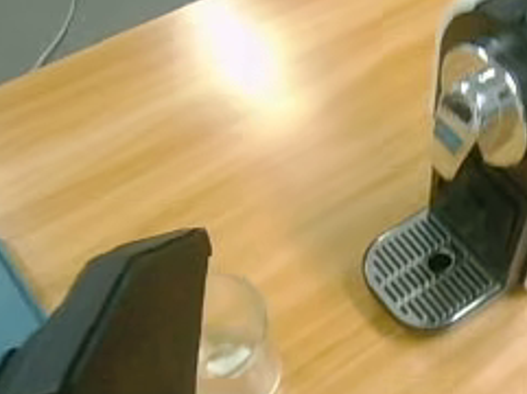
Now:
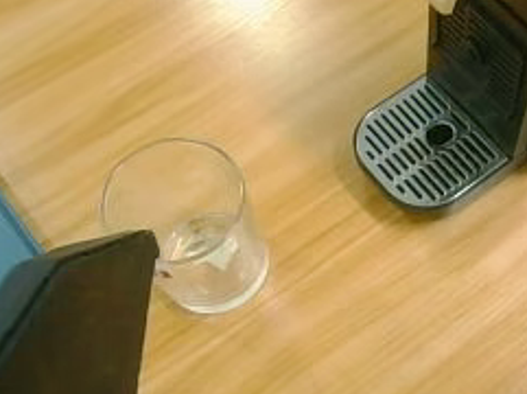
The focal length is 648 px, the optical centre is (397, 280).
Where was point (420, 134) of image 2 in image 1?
[423, 261]
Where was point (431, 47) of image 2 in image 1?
[434, 189]
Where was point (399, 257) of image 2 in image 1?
[399, 371]
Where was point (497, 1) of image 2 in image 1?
[492, 168]
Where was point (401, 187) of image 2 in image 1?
[404, 308]
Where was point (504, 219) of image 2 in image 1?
[496, 340]
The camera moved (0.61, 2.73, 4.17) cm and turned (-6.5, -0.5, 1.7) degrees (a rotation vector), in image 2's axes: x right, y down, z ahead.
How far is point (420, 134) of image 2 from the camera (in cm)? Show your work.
Same point in image 1: (423, 261)
Lens distortion: small
Corrected for the turn = (423, 261) rotated by (6.5, 0.5, -1.7) degrees = (427, 186)
Shift in y = 186 - 134 = 52 px
Pixels from centre = 186 - 280 = -94 px
Depth = (focal length × move down - pixels from centre × move ahead) / shift = (648 × 2.73 - (-94) × 4.17) / 52 = (1769.04 - (-391.98)) / 52 = 2161.02 / 52 = 41.6 cm
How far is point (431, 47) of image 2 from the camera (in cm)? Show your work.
Same point in image 1: (434, 189)
Lens distortion: small
Corrected for the turn = (434, 189) rotated by (6.5, 0.5, -1.7) degrees = (437, 111)
Shift in y = 111 - 47 = 64 px
Pixels from centre = 111 - 280 = -169 px
Depth = (focal length × move down - pixels from centre × move ahead) / shift = (648 × 2.73 - (-169) × 4.17) / 64 = (1769.04 - (-704.73)) / 64 = 2473.77 / 64 = 38.7 cm
